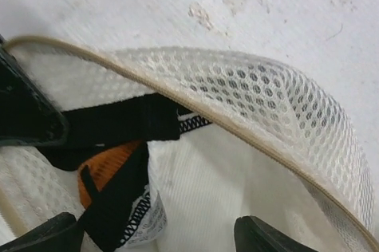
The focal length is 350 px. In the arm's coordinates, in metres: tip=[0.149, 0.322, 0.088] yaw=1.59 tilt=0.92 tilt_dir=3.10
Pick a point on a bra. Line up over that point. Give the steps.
Bra: pixel (111, 174)
Going straight down, the gripper lands at: (154, 217)
Gap right in the picture ≈ -0.021 m
Gap up in the picture ≈ 0.020 m
Picture right, in the arm's axes = (cos(yaw), sin(yaw)) = (cos(1.59), sin(1.59)) = (-0.019, 1.000)
Picture up, in the arm's axes = (-sin(yaw), cos(yaw)) = (-1.000, -0.019)
Move = gap right * picture right + gap up * picture up = -0.021 * (-0.019, 1.000) + 0.020 * (-1.000, -0.019) = (-0.020, -0.021) m
New position = tip + move = (0.149, 0.322) + (-0.020, -0.021) = (0.129, 0.301) m
Length of the move = sqrt((-0.020)^2 + (-0.021)^2) = 0.029 m
Lined up before moving (within 0.02 m)? 0.029 >= 0.02, so no
